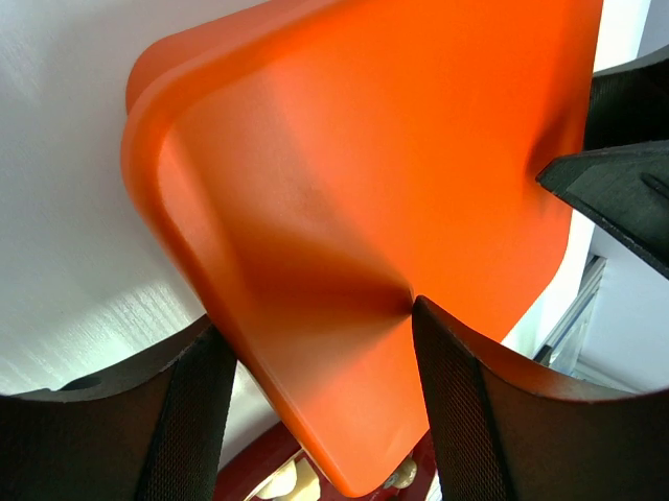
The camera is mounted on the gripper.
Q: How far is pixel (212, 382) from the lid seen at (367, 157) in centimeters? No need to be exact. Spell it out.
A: Seven centimetres.
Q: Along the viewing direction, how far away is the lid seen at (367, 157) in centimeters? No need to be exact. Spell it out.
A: Eleven centimetres.
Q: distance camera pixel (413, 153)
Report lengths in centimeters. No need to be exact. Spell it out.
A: Twelve centimetres.
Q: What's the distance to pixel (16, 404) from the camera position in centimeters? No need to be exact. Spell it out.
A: Four centimetres.
